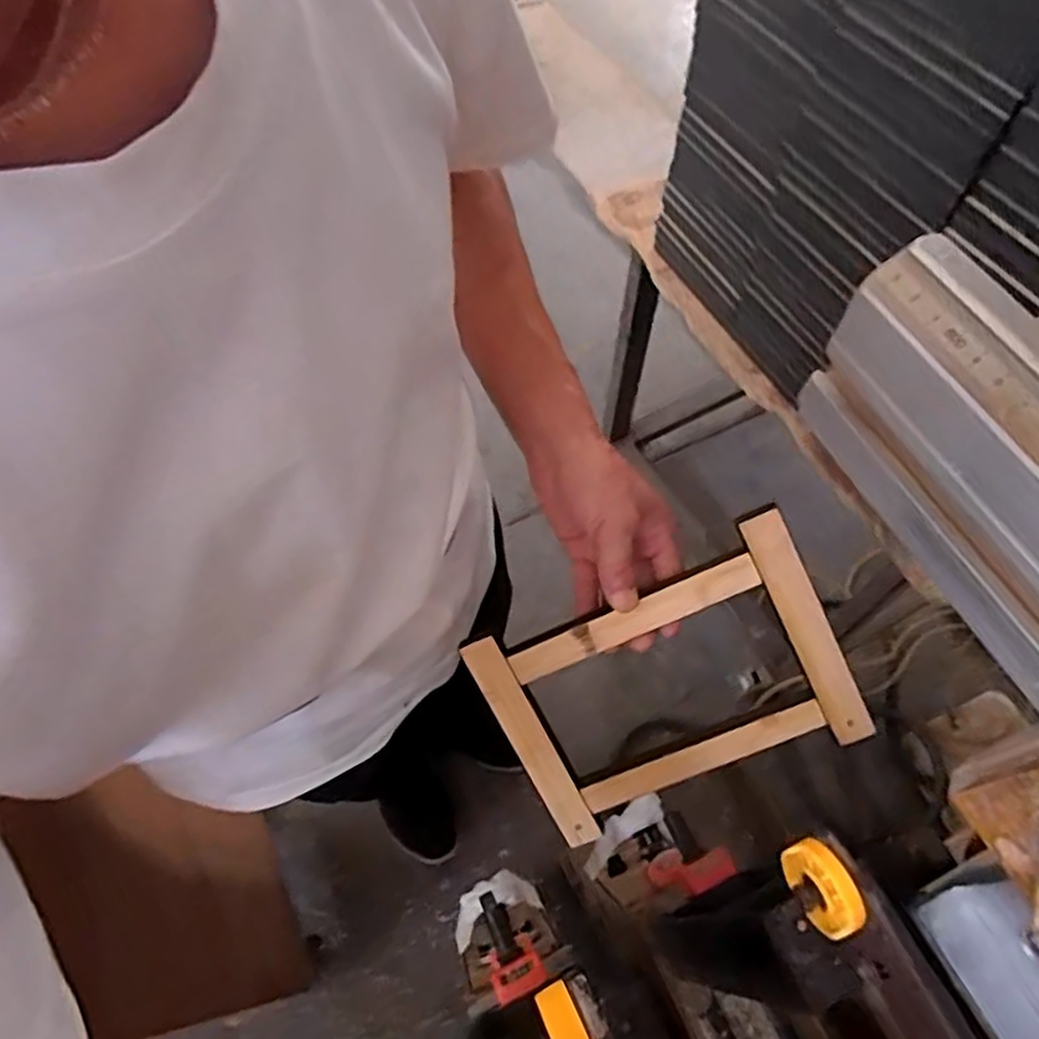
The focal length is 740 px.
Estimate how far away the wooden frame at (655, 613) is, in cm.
52.7
